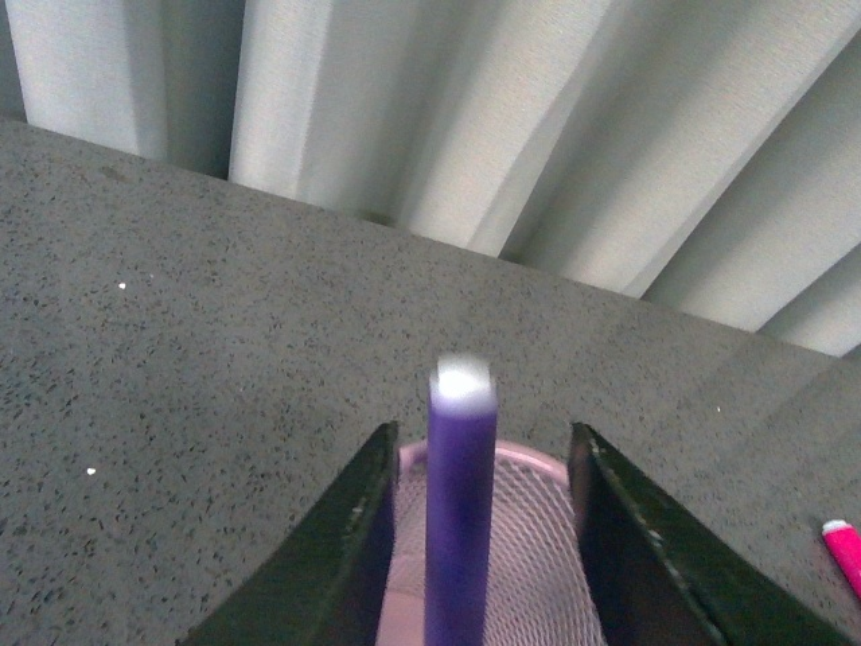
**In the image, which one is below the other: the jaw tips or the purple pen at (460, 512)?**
In the image, the purple pen at (460, 512) is below the jaw tips.

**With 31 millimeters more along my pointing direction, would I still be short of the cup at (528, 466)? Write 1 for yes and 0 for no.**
0

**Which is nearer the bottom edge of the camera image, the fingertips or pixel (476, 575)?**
Pixel (476, 575) is closer to the bottom edge than the fingertips.

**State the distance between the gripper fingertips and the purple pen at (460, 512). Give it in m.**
Roughly 0.017 meters.

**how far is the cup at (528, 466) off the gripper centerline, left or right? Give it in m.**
For the cup at (528, 466): 0.015 meters to the right.

